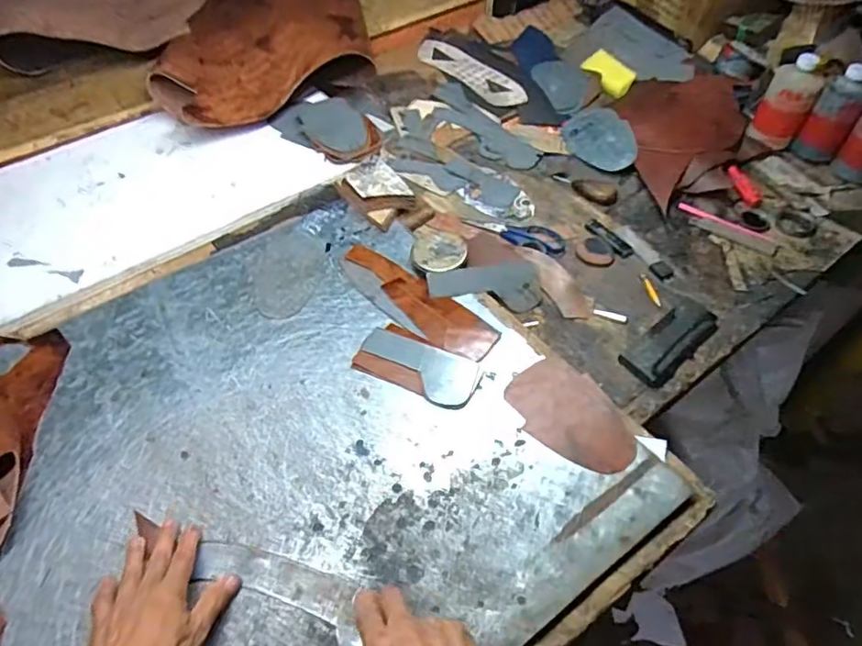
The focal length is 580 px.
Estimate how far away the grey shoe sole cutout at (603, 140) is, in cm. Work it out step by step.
Edges: (563, 140), (635, 140)
Real size across the view ≈ 13.0 cm
Apparent size = 635 − 563 = 72 px
Distance from the camera = focal length × real size / apparent size = 580 × 13.0 / 72 = 104.7 cm
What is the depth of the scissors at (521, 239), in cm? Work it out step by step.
Edges: (462, 220), (565, 251)
Real size across the view ≈ 16.1 cm
Apparent size = √((565 − 462)² + (251 − 220)²) = 108 px
Distance from the camera = focal length × real size / apparent size = 580 × 16.1 / 108 = 86.5 cm
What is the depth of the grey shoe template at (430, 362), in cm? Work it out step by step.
Edges: (360, 349), (475, 390)
Real size across the view ≈ 14.5 cm
Apparent size = √((475 − 360)² + (390 − 349)²) = 122 px
Distance from the camera = focal length × real size / apparent size = 580 × 14.5 / 122 = 68.9 cm
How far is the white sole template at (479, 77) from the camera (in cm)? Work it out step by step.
Edges: (421, 43), (525, 103)
Real size across the view ≈ 23.6 cm
Apparent size = √((525 − 421)² + (103 − 43)²) = 120 px
Distance from the camera = focal length × real size / apparent size = 580 × 23.6 / 120 = 114.1 cm
